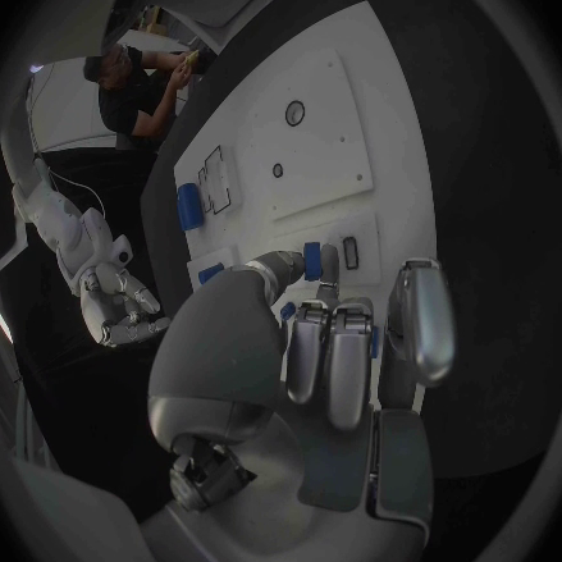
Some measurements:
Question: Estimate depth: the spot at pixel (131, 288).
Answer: The spot at pixel (131, 288) sits about 0.191 m away.

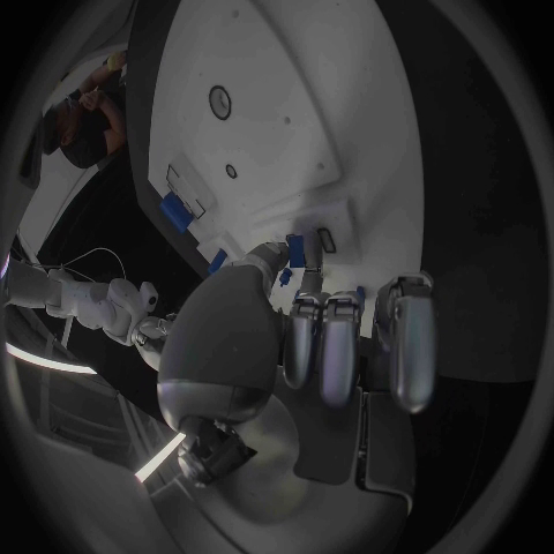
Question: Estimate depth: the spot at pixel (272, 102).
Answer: The spot at pixel (272, 102) sits about 0.071 m away.

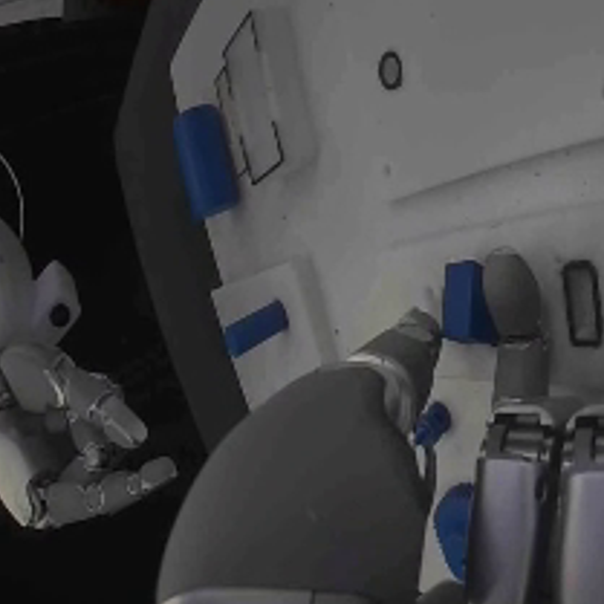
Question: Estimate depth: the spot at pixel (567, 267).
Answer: The spot at pixel (567, 267) sits about 0.102 m away.

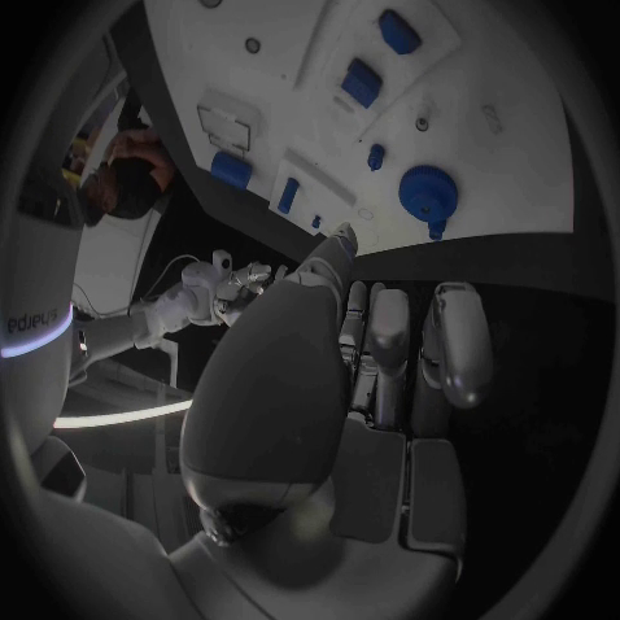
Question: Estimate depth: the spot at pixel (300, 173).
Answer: The spot at pixel (300, 173) sits about 0.193 m away.

